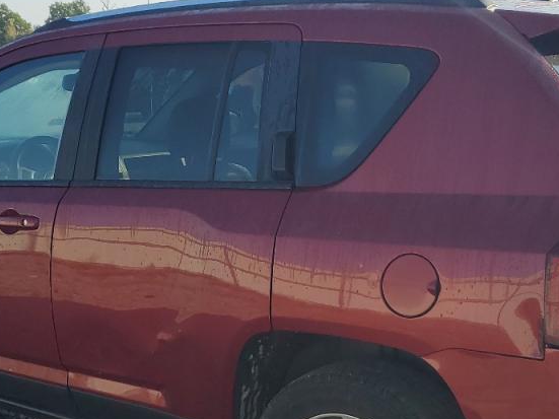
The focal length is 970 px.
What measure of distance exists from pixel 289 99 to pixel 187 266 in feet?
2.10

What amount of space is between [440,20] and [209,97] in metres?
0.88

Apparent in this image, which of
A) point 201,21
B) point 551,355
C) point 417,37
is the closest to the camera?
point 551,355

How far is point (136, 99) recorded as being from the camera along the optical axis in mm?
3611

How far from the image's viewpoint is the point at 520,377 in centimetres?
253

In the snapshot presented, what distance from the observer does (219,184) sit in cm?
325

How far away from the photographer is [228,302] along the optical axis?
10.1ft

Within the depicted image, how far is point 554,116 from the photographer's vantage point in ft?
8.71

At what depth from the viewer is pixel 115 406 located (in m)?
3.53

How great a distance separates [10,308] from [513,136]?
214 centimetres

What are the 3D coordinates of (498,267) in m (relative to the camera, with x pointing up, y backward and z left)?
(-0.15, -2.55, -0.58)

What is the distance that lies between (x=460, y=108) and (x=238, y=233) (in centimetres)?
80

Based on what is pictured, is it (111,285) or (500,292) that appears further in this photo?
(111,285)

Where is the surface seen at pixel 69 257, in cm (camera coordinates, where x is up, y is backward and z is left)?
(-18, -355, 77)

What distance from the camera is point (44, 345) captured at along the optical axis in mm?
3735

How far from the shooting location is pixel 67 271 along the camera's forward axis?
3.56m

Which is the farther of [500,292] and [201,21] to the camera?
[201,21]

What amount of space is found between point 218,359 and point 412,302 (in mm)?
784

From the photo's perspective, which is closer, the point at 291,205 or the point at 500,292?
the point at 500,292

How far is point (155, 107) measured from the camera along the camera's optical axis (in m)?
3.55

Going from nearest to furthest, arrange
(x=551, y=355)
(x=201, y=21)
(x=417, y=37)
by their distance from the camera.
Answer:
1. (x=551, y=355)
2. (x=417, y=37)
3. (x=201, y=21)

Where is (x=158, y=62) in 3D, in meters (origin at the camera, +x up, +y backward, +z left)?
(0.53, -3.58, 0.44)

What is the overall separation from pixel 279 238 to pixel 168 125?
2.47ft
